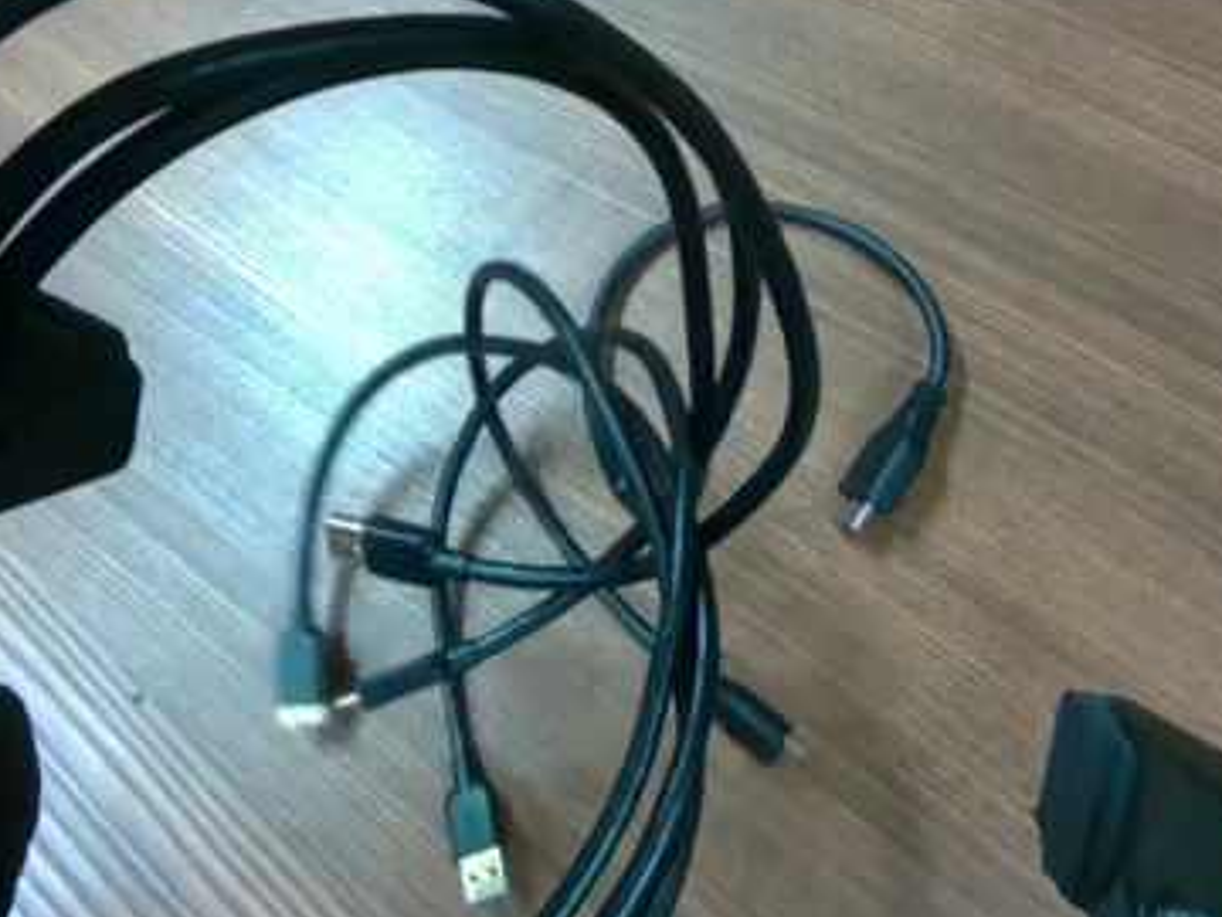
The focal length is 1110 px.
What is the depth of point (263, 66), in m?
0.131
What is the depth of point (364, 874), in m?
0.317
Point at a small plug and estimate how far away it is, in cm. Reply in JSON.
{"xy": [887, 466], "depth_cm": 32.7}
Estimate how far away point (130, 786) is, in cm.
33.9
